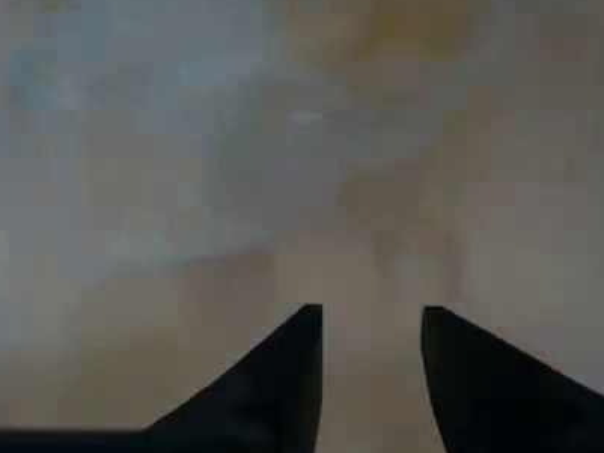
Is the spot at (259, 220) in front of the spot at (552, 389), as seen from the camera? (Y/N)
N.
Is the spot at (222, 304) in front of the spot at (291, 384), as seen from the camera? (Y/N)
N.
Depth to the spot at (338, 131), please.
The spot at (338, 131) appears at a camera distance of 244mm.
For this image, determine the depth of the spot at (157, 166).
From the viewpoint of this photo, the spot at (157, 166) is 260mm away.
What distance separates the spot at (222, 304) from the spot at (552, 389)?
In the real scene, the spot at (222, 304) and the spot at (552, 389) are separated by 184mm, point to point.
